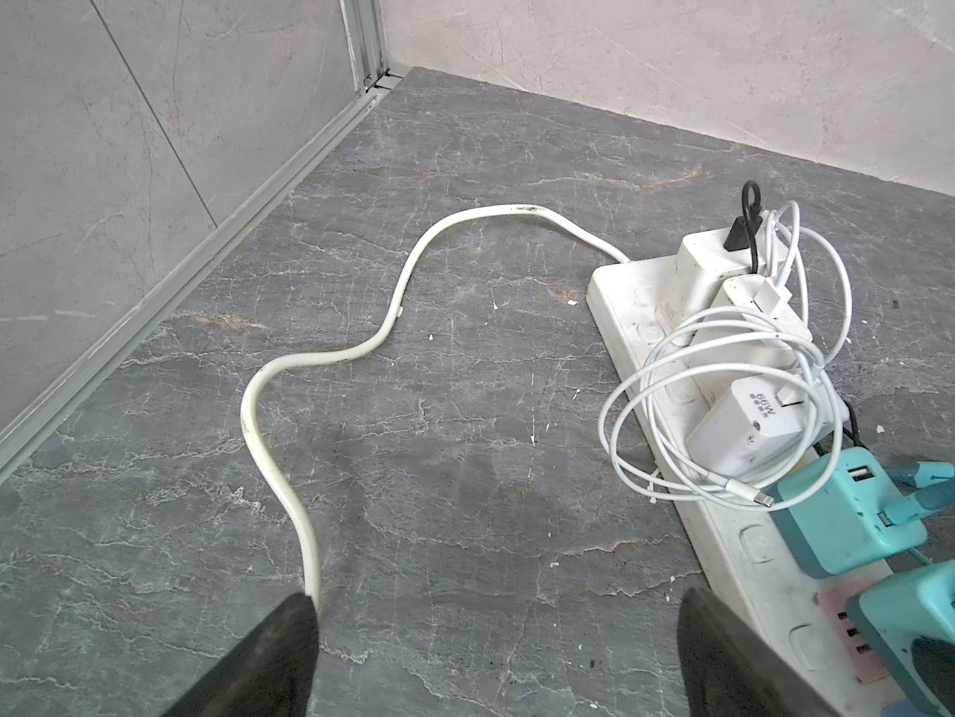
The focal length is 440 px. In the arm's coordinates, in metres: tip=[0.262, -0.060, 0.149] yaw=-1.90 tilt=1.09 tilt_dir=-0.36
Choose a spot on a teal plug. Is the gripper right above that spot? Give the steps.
Teal plug: at (837, 532)
Going straight down, the gripper lands at: (477, 672)
Offset right in the picture ~ 0.149 m
Offset up in the picture ~ 0.041 m
Picture right, in the arm's axes = (cos(yaw), sin(yaw)) = (cos(-1.90), sin(-1.90)) = (-0.323, -0.946)
Picture up, in the arm's axes = (-sin(yaw), cos(yaw)) = (0.946, -0.323)
Move = offset right * picture right + offset up * picture up = 0.149 * (-0.323, -0.946) + 0.041 * (0.946, -0.323) = (-0.009, -0.154) m
Goal = tip + move = (0.262, -0.060) + (-0.009, -0.154) = (0.253, -0.214) m
Distance to move = sqrt((-0.009)**2 + (-0.154)**2) = 0.154 m
Lined up (within 0.02 m)? 0.154 >= 0.02, so no
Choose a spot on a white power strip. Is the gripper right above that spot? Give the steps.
White power strip: at (758, 581)
Going straight down, the gripper lands at: (477, 672)
Offset right in the picture ~ 0.131 m
Offset up in the picture ~ 0.031 m
Picture right, in the arm's axes = (cos(yaw), sin(yaw)) = (cos(-1.90), sin(-1.90)) = (-0.323, -0.946)
Picture up, in the arm's axes = (-sin(yaw), cos(yaw)) = (0.946, -0.323)
Move = offset right * picture right + offset up * picture up = 0.131 * (-0.323, -0.946) + 0.031 * (0.946, -0.323) = (-0.013, -0.134) m
Goal = tip + move = (0.262, -0.060) + (-0.013, -0.134) = (0.249, -0.194) m
Distance to move = sqrt((-0.013)**2 + (-0.134)**2) = 0.135 m
Lined up (within 0.02 m)? 0.135 >= 0.02, so no
